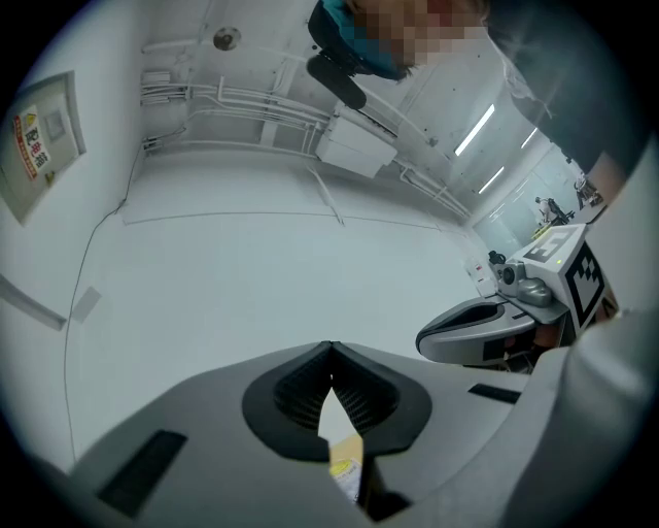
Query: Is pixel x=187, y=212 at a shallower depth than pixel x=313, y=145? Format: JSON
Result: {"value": true}
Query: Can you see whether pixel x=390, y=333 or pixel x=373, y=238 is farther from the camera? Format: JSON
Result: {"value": "pixel x=373, y=238"}
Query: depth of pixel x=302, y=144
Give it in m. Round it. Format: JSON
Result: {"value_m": 1.6}
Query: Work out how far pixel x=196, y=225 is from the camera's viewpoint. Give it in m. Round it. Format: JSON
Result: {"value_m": 0.8}
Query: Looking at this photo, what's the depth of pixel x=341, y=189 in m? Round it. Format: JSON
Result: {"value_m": 1.8}
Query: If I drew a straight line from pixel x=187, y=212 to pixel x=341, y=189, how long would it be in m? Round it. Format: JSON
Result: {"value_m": 1.6}
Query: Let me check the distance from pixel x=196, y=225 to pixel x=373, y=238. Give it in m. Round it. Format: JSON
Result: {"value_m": 1.4}
